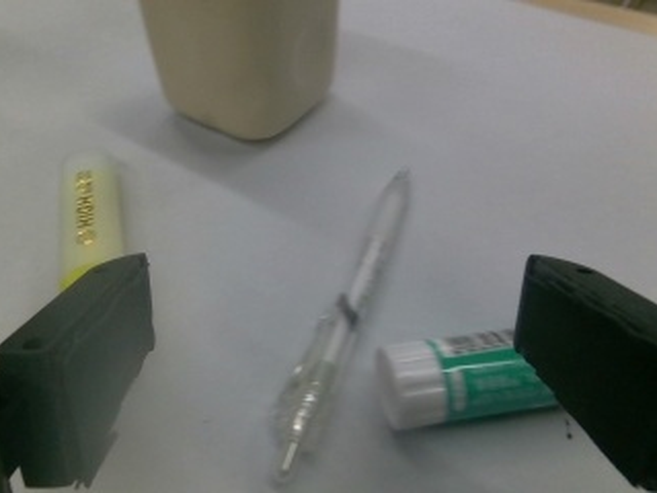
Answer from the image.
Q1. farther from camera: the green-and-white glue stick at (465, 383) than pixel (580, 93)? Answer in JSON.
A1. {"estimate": false}

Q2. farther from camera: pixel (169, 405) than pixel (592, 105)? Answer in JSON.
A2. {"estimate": false}

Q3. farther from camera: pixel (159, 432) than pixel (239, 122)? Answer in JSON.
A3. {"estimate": false}

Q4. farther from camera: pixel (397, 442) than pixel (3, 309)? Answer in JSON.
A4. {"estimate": false}

